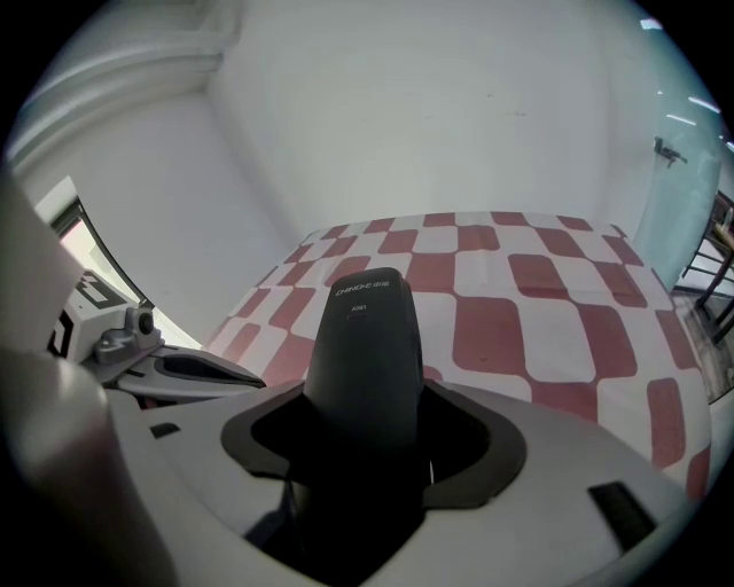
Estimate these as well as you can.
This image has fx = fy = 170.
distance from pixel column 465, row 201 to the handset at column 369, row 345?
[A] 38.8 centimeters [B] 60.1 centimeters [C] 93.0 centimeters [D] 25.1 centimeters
[C]
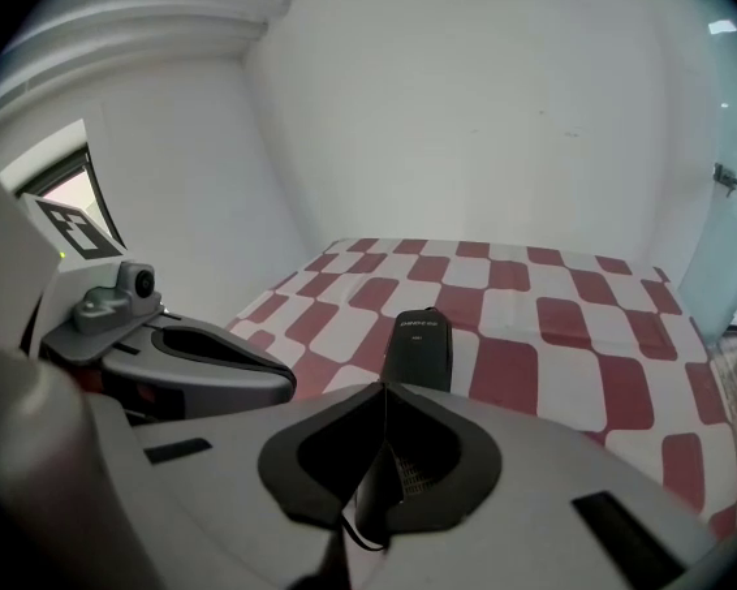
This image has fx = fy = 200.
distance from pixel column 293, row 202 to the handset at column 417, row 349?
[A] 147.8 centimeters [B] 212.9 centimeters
[A]
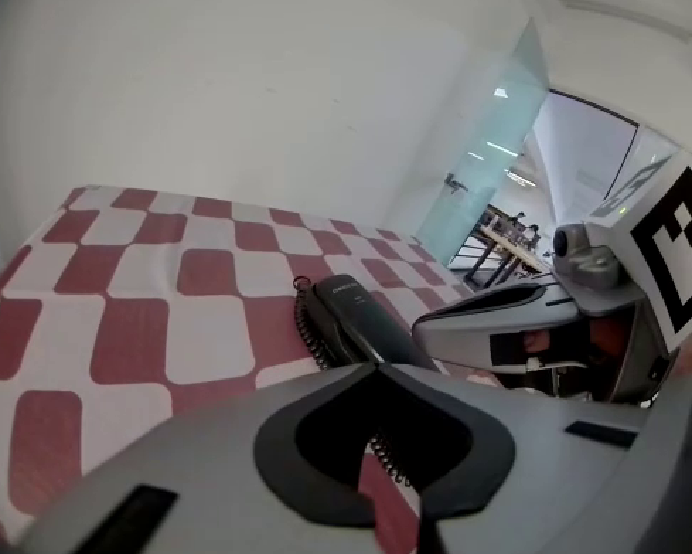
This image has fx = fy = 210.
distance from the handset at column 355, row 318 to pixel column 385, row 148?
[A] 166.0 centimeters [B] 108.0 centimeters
[B]
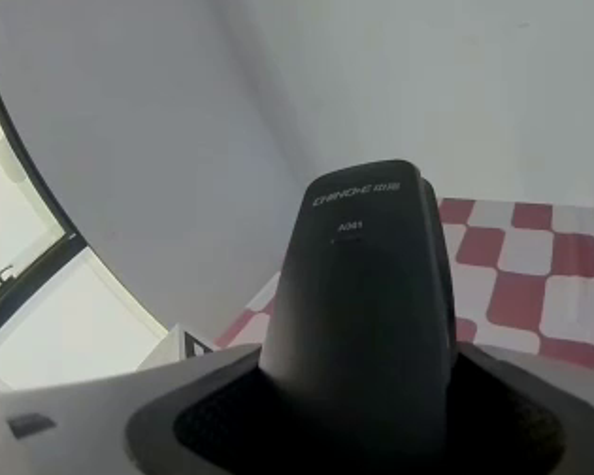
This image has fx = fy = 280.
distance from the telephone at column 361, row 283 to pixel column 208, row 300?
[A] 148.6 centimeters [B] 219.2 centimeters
[A]
